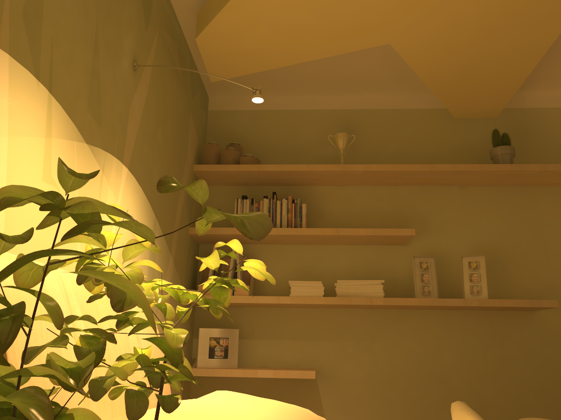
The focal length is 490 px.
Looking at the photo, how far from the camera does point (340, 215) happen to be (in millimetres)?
3177

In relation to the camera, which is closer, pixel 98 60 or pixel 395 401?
pixel 98 60

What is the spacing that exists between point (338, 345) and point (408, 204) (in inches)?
39.8

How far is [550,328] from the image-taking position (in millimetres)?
2922

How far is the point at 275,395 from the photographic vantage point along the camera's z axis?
290cm

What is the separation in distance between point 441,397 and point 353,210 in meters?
1.24

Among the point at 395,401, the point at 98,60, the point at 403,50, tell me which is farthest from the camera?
the point at 395,401

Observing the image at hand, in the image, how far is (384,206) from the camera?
3.18 meters

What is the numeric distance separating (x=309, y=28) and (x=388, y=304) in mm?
1527

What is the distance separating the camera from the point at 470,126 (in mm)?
3298

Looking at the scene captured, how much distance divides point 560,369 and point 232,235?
82.4 inches

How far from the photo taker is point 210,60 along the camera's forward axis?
8.44 feet

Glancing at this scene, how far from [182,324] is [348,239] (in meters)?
1.10

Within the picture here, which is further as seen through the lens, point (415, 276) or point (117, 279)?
point (415, 276)

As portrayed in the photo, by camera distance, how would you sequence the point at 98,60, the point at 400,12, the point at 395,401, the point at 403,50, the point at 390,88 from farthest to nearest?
the point at 390,88 → the point at 395,401 → the point at 403,50 → the point at 400,12 → the point at 98,60

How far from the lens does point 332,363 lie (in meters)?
2.93

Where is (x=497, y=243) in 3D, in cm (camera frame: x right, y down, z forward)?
(137, 21, 308)

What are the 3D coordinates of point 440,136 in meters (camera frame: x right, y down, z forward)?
(1.09, -0.50, 3.29)

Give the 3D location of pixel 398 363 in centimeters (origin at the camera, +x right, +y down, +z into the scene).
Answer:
(70, 92, 291)

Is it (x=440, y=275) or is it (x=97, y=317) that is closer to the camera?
(x=97, y=317)

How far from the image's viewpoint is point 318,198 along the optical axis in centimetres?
322

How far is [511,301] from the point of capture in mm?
2686

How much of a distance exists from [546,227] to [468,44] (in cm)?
139
